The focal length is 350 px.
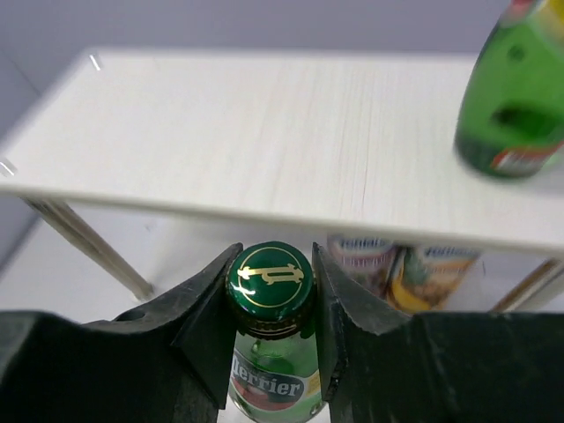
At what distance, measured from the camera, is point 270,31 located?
0.497 meters

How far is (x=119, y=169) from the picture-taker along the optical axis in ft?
0.902

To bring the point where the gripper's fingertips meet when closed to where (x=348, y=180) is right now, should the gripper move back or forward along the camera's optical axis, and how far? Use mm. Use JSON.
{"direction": "forward", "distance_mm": 100}

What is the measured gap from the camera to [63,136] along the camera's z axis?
305mm

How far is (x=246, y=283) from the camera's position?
97 millimetres

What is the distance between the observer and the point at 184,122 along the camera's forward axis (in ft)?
0.991

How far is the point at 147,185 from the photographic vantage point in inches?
10.37

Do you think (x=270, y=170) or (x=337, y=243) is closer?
(x=270, y=170)

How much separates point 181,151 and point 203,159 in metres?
0.023

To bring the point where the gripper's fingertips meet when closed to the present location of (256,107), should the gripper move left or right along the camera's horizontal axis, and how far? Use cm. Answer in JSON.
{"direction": "left", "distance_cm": 2.3}

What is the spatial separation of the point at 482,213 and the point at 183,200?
20.5 cm

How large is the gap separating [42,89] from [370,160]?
0.729 metres

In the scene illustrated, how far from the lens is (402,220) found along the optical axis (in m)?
0.227

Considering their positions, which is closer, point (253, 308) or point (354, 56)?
point (253, 308)

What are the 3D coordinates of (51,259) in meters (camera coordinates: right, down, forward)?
(-0.447, 0.094, 0.644)

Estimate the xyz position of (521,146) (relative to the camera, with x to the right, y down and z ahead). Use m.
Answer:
(0.140, -0.038, 0.207)

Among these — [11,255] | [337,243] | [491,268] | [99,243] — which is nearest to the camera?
[337,243]

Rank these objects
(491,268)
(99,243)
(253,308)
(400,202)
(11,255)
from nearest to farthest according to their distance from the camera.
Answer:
(253,308)
(400,202)
(99,243)
(491,268)
(11,255)

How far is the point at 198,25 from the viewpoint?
20.06 inches

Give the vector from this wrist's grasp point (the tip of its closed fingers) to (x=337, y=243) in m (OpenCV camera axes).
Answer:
(0.053, 0.015, 0.195)

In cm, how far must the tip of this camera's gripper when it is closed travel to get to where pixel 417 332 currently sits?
11.6

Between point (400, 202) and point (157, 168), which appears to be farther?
point (157, 168)

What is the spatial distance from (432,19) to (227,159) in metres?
0.353

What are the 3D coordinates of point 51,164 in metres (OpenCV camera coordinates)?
(-0.198, -0.038, 0.285)

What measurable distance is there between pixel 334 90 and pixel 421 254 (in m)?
0.173

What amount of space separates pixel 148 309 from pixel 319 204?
6.66 inches

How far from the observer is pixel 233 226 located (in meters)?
0.573
